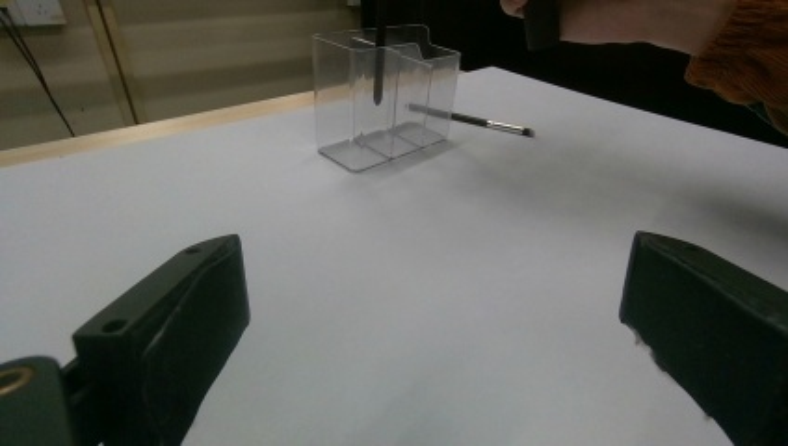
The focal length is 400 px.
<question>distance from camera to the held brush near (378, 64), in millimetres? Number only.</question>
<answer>303</answer>
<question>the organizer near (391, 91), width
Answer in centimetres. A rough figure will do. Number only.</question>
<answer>13</answer>
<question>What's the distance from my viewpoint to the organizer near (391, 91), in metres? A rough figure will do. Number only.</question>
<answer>0.32</answer>
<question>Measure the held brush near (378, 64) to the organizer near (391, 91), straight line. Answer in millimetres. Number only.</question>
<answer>27</answer>
